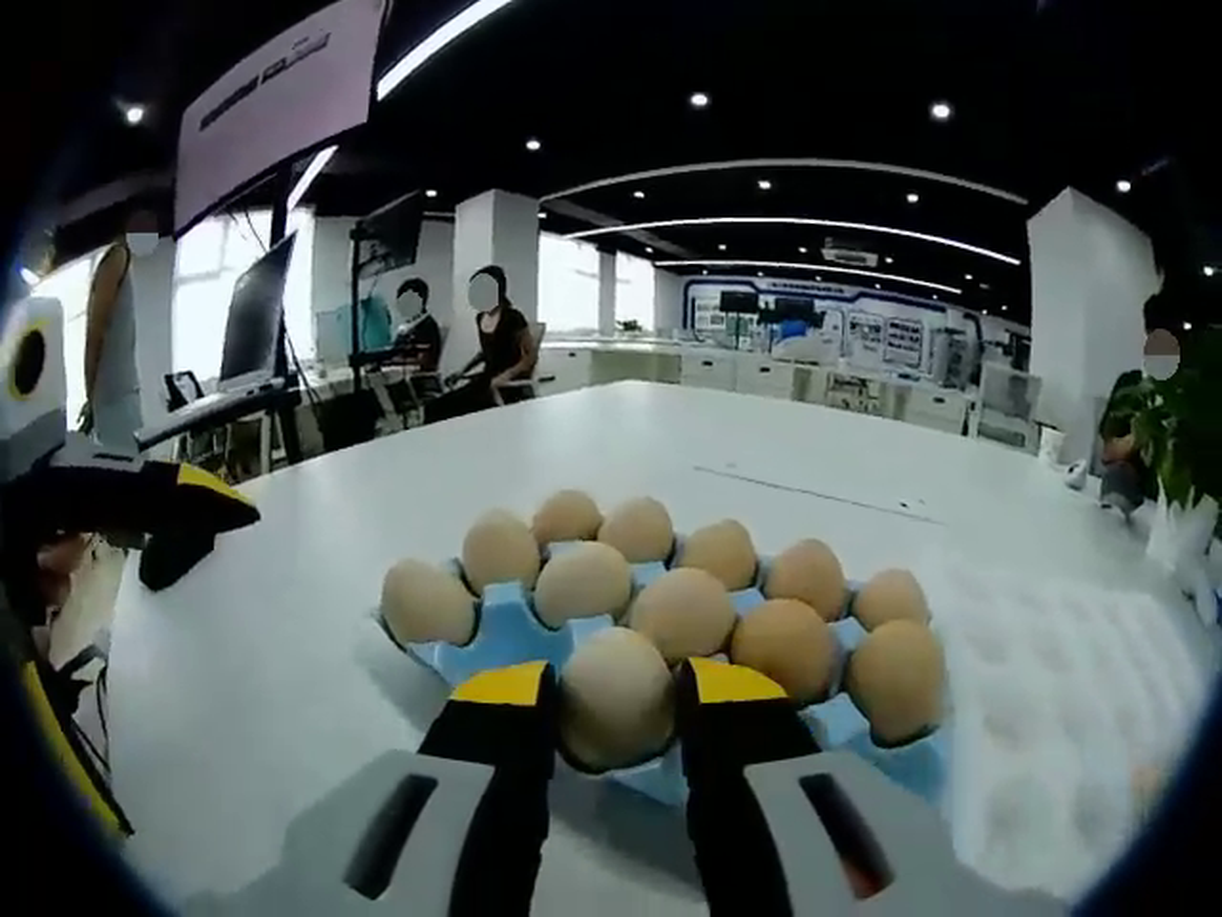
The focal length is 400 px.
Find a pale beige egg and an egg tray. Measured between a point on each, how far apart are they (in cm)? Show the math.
Pale beige egg: pixel (587, 577), depth ≈ 16.2 cm
Egg tray: pixel (510, 639), depth ≈ 15.7 cm
Gap across the image ≈ 4.3 cm
Depth gap = 16.2 - 15.7 = 0.5 cm
Straight-line distance = √(gap across the image² + depth gap²) = √(4.3² + 0.5²) = 4.3 cm
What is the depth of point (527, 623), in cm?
16.0
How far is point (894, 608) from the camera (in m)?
0.141
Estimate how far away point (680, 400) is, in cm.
89.6
